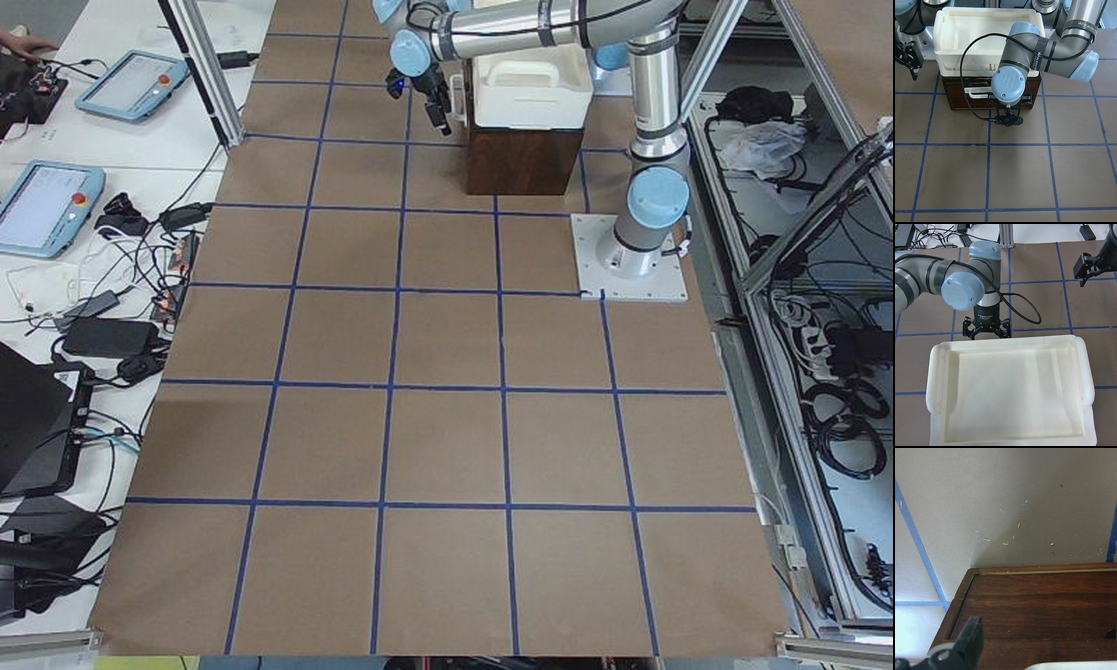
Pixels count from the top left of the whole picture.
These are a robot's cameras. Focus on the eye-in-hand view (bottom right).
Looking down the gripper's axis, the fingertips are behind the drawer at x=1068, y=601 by 76 mm.
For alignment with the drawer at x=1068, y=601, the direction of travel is right.
